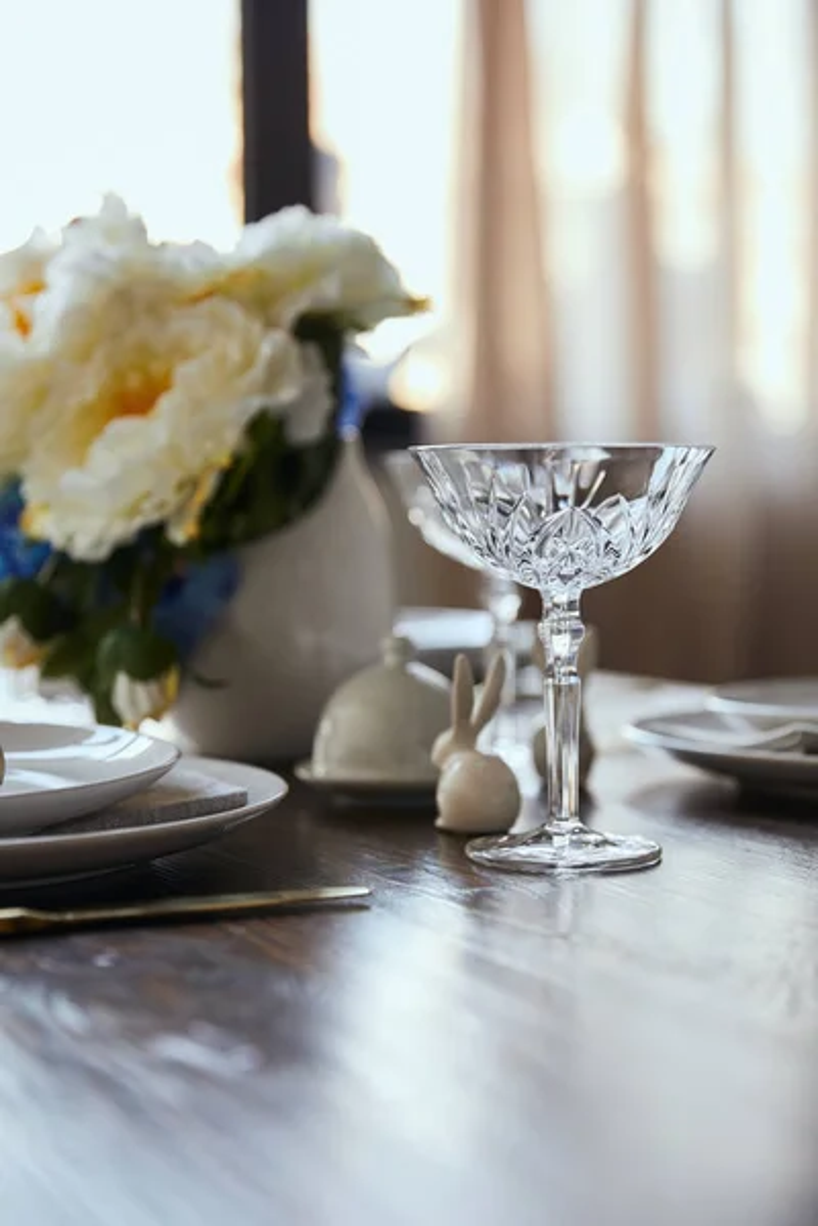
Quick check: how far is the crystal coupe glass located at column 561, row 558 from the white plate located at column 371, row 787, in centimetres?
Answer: About 19.6 cm, straight-line.
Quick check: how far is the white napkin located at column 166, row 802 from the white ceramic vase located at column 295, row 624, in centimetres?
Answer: About 34.0 cm, straight-line.
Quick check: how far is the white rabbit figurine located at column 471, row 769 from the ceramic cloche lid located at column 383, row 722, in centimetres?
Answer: About 10.2 cm, straight-line.
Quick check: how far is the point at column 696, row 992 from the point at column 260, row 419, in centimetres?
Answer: About 50.1 cm, straight-line.
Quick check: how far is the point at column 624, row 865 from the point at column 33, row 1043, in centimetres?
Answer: About 28.5 cm, straight-line.
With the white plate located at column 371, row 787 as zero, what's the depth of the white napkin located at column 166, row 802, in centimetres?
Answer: That's about -17.4 cm.
